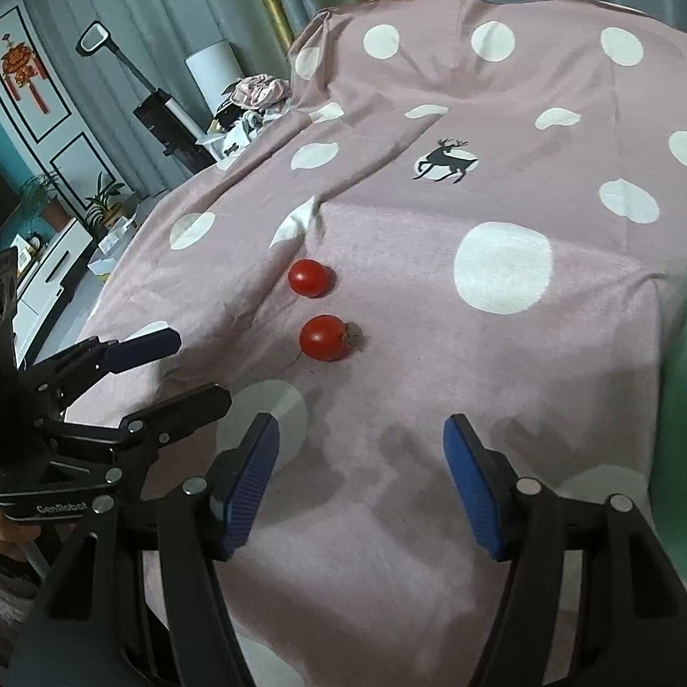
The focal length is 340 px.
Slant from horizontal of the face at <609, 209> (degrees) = 0
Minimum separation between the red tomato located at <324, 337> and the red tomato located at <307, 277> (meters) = 0.040
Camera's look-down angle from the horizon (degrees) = 53
